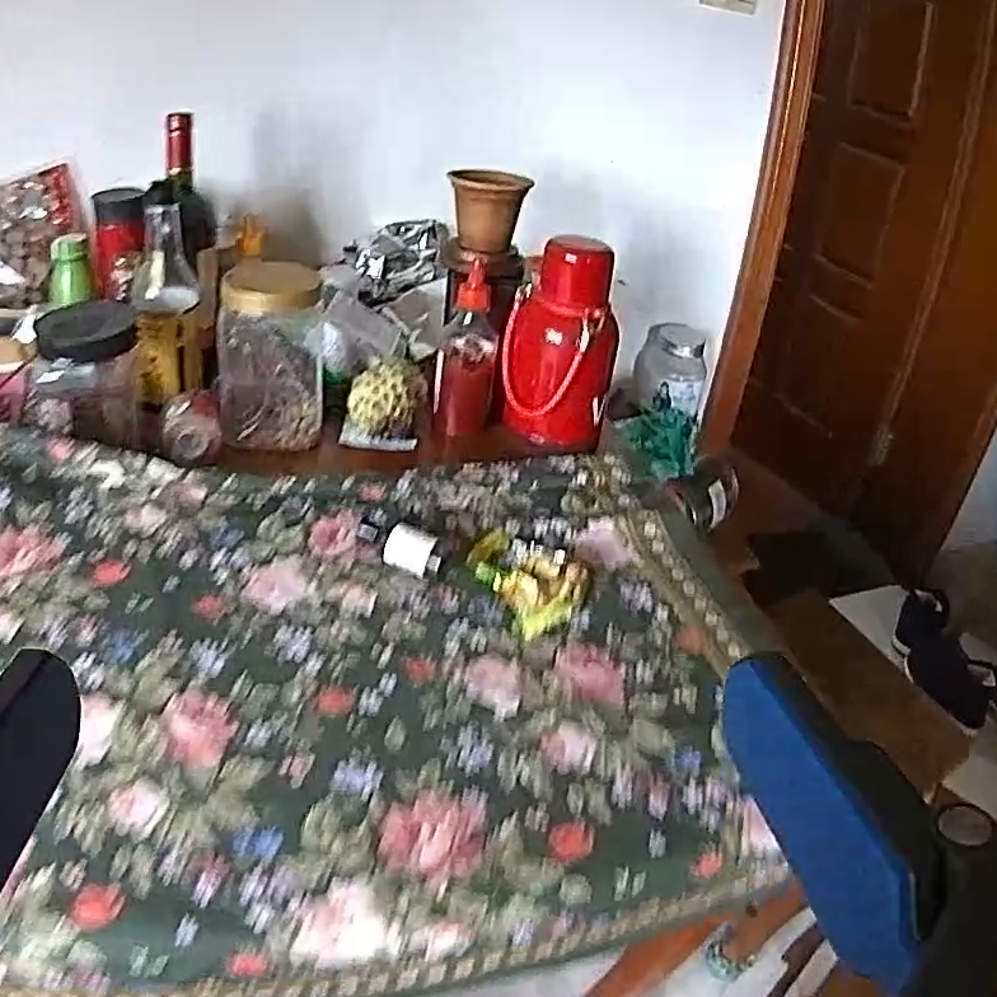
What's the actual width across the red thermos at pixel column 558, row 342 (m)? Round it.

approx. 0.10 metres

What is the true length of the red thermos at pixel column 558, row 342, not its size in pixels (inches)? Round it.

approx. 8 inches

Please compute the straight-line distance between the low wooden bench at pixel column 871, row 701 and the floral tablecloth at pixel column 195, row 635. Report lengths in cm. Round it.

approx. 81 centimetres

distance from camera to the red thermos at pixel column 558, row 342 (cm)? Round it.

approx. 68 centimetres

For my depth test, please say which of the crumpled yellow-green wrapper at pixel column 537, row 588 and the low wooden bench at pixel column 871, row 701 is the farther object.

the low wooden bench

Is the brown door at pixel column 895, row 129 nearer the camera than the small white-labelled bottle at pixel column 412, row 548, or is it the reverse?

the small white-labelled bottle

